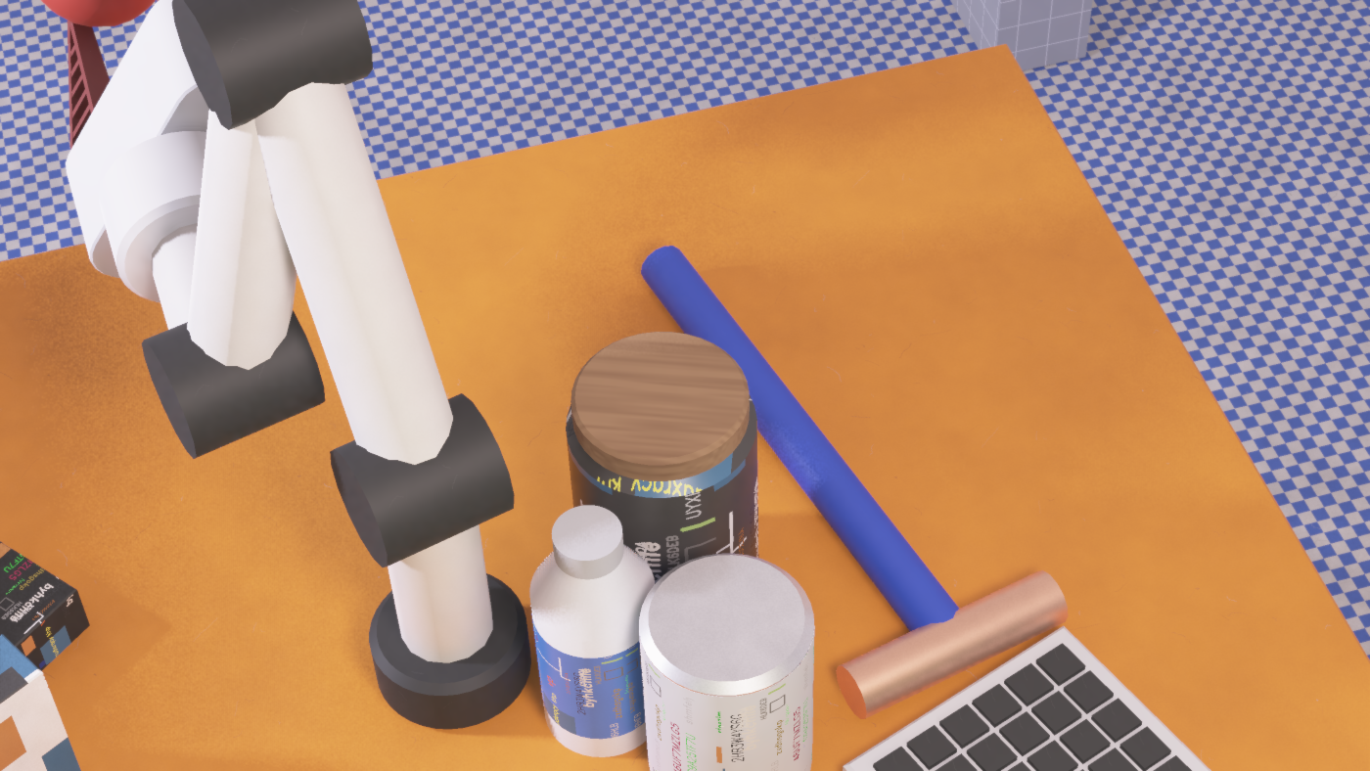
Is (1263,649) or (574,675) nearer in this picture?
(574,675)

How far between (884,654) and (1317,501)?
1144 millimetres

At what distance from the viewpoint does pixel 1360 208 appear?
94.18 inches

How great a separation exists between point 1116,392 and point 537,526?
305 mm

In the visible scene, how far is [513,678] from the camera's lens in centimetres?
111.0

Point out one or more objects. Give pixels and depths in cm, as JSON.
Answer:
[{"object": "hammer", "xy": [862, 525], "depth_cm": 115.8}, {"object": "can", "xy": [728, 667], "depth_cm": 100.1}]

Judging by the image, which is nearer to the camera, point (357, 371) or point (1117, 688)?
point (357, 371)

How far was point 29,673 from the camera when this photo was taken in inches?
40.86

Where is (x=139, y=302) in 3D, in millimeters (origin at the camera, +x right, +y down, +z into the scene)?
(-294, -45, 1306)

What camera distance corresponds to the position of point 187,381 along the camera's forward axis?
101.0cm

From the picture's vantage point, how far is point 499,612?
111.7cm

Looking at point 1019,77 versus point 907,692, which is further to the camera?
point 1019,77

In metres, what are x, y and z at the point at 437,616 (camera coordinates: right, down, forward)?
(-0.109, 0.102, 1.073)

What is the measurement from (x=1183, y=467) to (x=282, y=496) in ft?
1.48

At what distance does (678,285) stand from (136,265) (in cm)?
30.8

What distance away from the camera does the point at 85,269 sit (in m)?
1.32

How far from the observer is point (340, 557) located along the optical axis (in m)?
1.19

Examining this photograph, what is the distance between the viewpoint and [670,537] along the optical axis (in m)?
1.07
